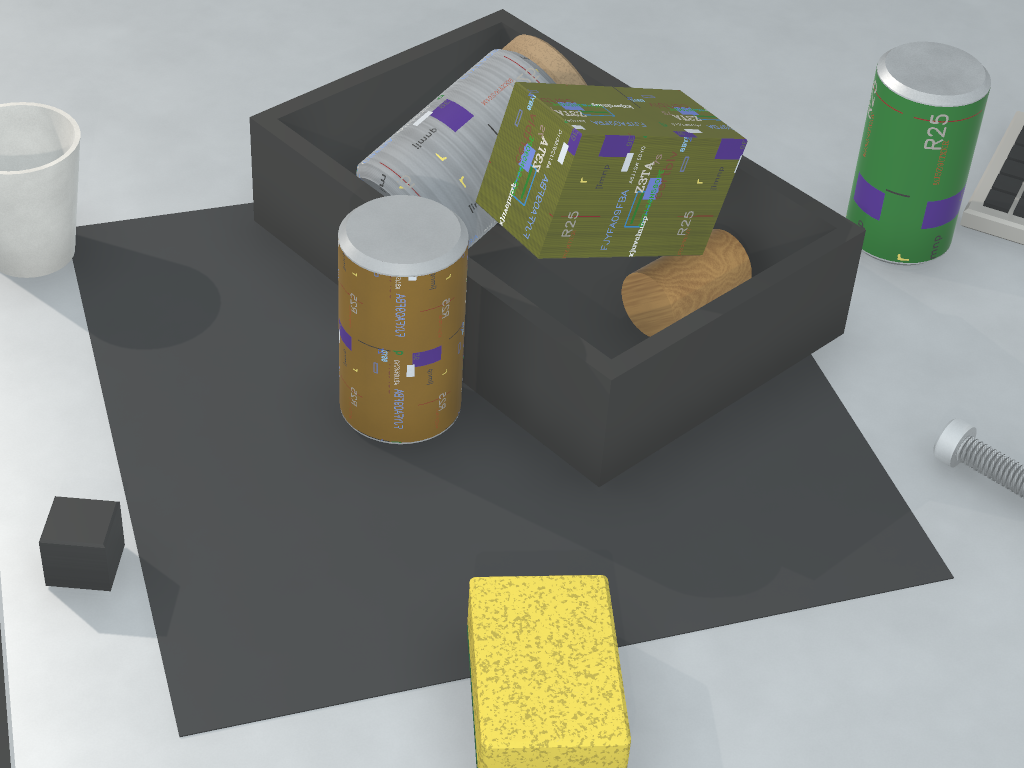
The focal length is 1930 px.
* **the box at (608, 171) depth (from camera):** 101.8 cm
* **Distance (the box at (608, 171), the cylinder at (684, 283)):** 9.9 cm
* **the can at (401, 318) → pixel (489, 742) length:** 23.4 cm
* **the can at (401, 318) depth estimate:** 97.0 cm
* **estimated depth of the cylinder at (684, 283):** 108.6 cm
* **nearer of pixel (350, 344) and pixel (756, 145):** pixel (350, 344)
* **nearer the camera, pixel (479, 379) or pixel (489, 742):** pixel (489, 742)
